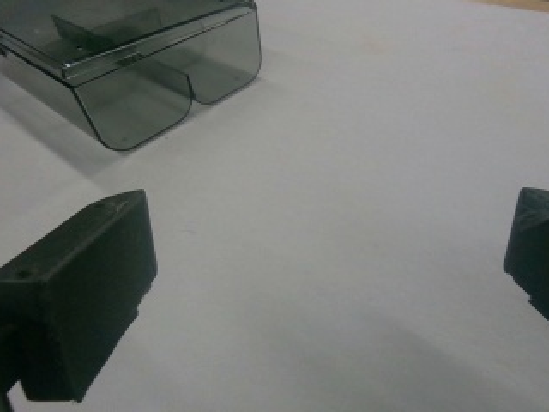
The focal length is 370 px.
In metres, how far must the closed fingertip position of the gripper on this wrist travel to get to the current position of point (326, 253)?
0.04

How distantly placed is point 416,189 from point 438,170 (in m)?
0.02

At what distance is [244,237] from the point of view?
0.526 feet

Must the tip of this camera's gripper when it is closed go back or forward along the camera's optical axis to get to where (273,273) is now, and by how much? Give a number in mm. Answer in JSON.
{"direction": "forward", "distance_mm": 34}

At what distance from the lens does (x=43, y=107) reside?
0.843 feet

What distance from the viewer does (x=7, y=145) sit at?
228 millimetres

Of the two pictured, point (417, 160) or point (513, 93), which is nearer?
point (417, 160)

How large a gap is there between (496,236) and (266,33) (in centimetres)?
25.8

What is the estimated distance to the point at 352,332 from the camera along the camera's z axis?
0.411 feet

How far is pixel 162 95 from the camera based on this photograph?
0.694ft

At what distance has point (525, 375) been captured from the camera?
0.11 meters

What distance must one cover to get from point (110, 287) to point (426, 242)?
0.392 ft

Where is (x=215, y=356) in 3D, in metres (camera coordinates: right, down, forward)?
(-0.019, 0.050, 0.125)

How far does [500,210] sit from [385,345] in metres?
0.09

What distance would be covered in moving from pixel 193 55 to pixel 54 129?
9.9 cm

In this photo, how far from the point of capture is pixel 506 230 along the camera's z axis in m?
0.15

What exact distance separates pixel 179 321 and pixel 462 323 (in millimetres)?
99

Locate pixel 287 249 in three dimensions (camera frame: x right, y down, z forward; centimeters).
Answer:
(0.6, 1.8, 15.4)

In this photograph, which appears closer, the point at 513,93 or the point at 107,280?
the point at 107,280

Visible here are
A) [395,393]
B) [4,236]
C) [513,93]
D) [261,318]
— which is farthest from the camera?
[513,93]

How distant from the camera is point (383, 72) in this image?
0.833 feet

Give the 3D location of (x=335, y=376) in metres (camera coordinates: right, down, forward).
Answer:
(0.019, 0.054, 0.116)

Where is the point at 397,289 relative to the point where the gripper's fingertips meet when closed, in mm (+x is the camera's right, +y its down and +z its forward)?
(28, 24, 24)

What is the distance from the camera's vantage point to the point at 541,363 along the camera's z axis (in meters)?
0.11

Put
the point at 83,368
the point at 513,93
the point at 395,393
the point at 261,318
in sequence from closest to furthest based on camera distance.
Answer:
the point at 83,368 → the point at 395,393 → the point at 261,318 → the point at 513,93

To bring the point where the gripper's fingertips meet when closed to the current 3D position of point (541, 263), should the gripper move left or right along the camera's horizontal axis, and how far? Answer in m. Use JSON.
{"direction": "right", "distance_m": 0.038}

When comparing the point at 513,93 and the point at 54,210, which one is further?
the point at 513,93
